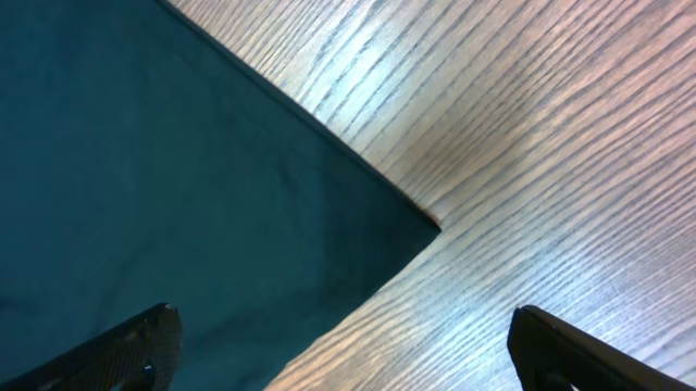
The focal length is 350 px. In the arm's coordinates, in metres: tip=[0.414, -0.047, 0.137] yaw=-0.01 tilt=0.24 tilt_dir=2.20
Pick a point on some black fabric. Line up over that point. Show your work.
Black fabric: pixel (189, 200)
Going straight down, the gripper lands at: (377, 195)
Error right in the image ≈ -0.138 m
Error up in the image ≈ -0.009 m
Image right, in the arm's axes = (cos(yaw), sin(yaw)) = (cos(-0.01), sin(-0.01)) = (1.000, -0.010)
Image up, in the arm's axes = (-sin(yaw), cos(yaw)) = (0.010, 1.000)
Move = error right · image right + error up · image up = -0.138 · (1.000, -0.010) + (-0.009) · (0.010, 1.000) = (-0.138, -0.008) m
Goal = tip + move = (0.414, -0.047) + (-0.138, -0.008) = (0.276, -0.055) m
Distance to move = √((-0.138)² + (-0.008)²) = 0.138 m
Lined up to begin with (within 0.02 m)? 0.138 ≥ 0.02, so no
